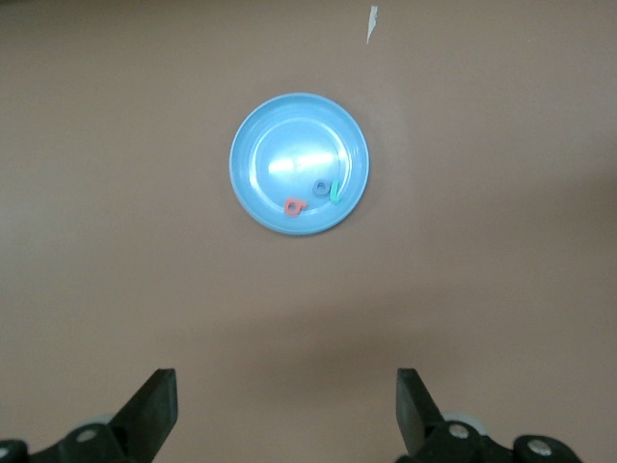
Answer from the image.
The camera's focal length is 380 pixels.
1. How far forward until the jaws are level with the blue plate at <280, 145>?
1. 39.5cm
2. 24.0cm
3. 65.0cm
1.
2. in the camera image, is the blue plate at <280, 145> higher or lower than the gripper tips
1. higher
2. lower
1.
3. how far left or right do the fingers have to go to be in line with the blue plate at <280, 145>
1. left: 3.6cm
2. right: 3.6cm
1.
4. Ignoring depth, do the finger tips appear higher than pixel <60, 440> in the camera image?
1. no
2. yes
2.
